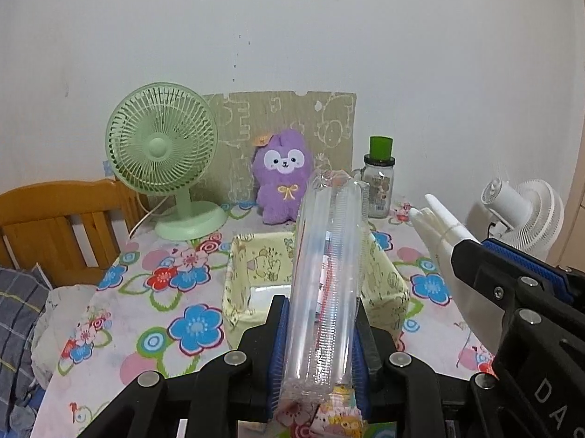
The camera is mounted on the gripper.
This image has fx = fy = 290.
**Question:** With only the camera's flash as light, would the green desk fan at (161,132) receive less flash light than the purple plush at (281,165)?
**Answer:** no

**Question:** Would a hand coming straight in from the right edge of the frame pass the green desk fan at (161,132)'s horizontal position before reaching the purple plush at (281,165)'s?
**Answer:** no

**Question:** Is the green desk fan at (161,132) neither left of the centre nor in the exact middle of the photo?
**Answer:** no

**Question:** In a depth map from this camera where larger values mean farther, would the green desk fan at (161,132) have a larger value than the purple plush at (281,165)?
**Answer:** no

